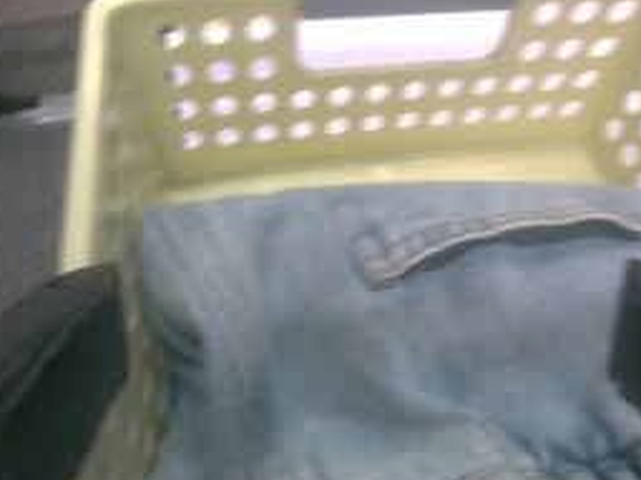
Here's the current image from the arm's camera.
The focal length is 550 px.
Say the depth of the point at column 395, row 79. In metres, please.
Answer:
roughly 0.213 m
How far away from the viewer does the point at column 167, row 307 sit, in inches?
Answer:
roughly 5.6 in
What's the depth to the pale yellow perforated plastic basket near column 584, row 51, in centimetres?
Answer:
roughly 21.7 cm
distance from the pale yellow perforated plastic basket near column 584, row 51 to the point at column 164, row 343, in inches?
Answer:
roughly 7.6 in
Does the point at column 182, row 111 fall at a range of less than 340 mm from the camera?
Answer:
yes
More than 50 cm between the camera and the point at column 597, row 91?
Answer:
no
